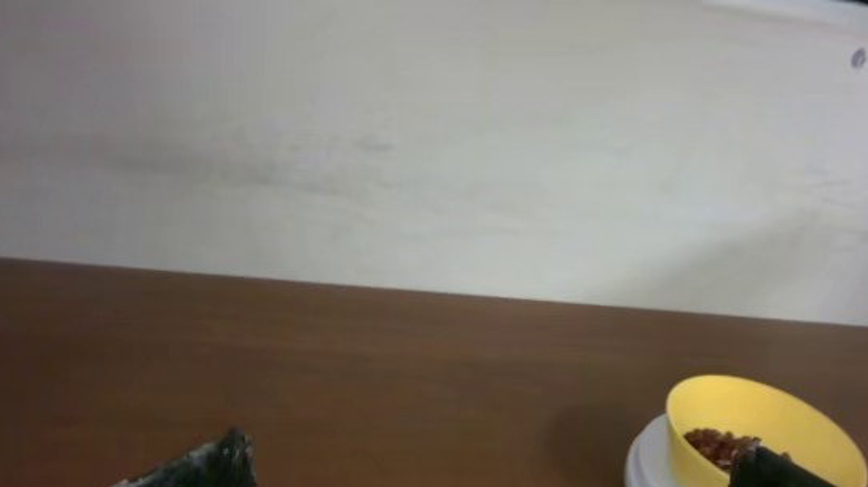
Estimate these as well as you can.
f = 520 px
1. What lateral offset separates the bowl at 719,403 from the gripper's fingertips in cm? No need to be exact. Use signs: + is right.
17
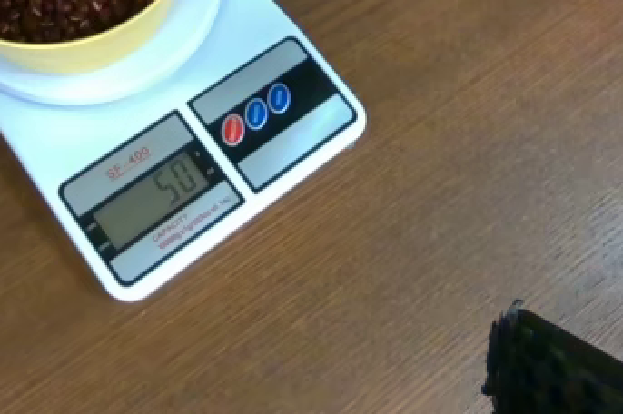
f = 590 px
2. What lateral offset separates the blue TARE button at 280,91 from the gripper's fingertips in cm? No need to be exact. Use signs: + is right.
3
